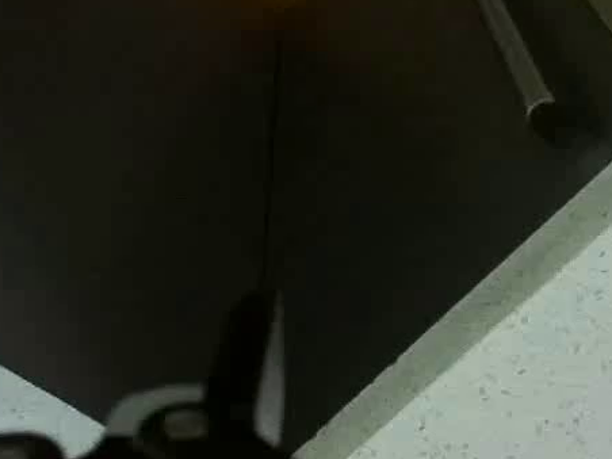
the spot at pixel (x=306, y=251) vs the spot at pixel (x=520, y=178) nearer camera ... the spot at pixel (x=520, y=178)
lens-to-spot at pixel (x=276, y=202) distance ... 79.1 cm
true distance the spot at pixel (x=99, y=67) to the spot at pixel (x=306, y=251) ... 24.2 cm
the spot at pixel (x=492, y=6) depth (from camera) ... 60.4 cm
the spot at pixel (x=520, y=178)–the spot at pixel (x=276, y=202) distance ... 34.3 cm
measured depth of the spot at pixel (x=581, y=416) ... 42.6 cm
